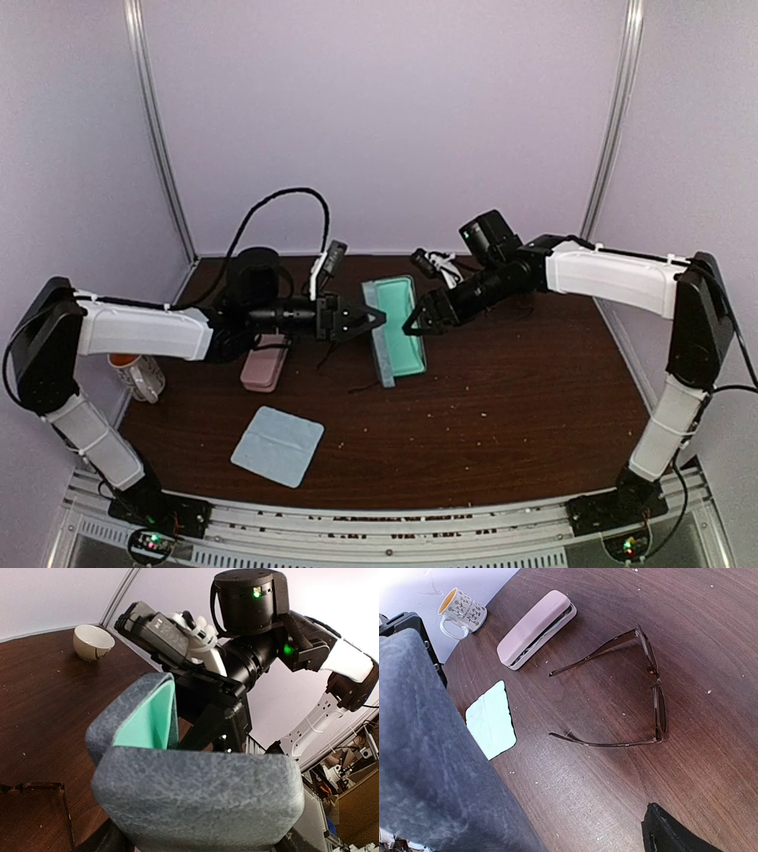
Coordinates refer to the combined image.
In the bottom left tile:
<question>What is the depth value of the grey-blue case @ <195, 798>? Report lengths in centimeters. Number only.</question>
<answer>5</answer>
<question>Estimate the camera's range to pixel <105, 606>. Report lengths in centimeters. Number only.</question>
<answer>63</answer>
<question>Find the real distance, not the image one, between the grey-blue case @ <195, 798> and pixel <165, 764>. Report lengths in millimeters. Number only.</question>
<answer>13</answer>
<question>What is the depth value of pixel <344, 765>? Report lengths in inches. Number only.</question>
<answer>41</answer>
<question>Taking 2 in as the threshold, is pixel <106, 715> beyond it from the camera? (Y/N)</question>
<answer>Y</answer>
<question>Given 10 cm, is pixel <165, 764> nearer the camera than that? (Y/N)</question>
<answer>Y</answer>
